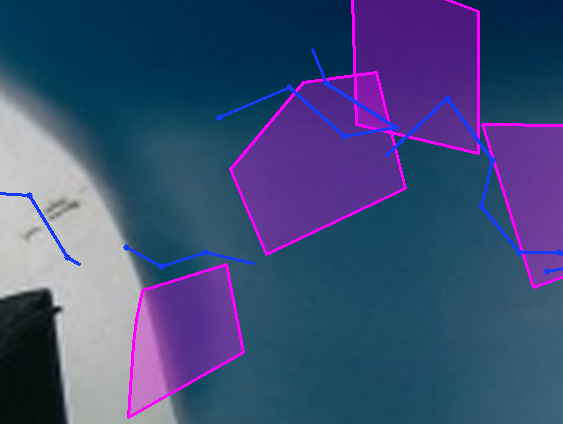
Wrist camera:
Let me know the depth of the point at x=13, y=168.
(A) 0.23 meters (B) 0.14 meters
A

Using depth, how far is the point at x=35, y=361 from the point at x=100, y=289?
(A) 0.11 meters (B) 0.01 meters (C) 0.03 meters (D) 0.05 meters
A

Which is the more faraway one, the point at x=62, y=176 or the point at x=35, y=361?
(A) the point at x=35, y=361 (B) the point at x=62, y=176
B

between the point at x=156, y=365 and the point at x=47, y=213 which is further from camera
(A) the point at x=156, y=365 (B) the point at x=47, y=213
B

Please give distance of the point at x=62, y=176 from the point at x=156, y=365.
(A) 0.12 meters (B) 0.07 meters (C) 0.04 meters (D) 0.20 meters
B

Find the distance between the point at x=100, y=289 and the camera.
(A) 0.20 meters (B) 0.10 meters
A

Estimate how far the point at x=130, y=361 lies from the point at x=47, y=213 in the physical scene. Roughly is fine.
0.05 meters.

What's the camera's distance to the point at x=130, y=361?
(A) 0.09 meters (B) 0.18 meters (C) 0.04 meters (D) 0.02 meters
B

